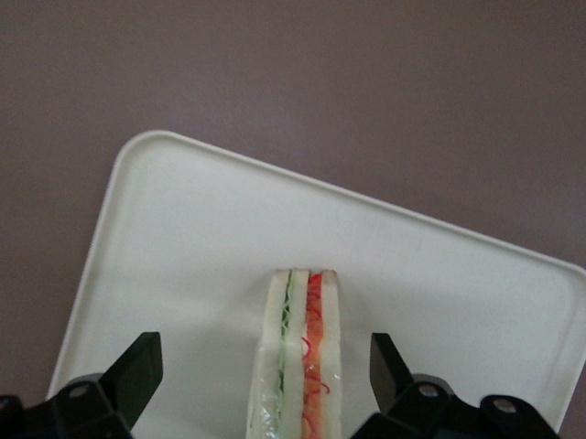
[request] Before grasping the tray @ (174, 238), what lateral and vertical alignment move is needed, in m? Answer in JSON. Positive means left and down.
[reply] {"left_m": 0.078, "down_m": -0.024}
[request] how to center the jaws on the sandwich @ (299, 361)? left or right, up or down, how much
Measure in m. Answer in JSON. Positive means left and down.
[reply] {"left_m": -0.015, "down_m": 0.028}
[request] Say the depth of the sandwich @ (299, 361). Measure in m. Answer in JSON.
[reply] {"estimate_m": 0.195}
[request] What is the depth gap between the gripper fingertips and the tray @ (174, 238), along the approach direction only, in m? Answer in JSON.
[reply] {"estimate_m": 0.109}
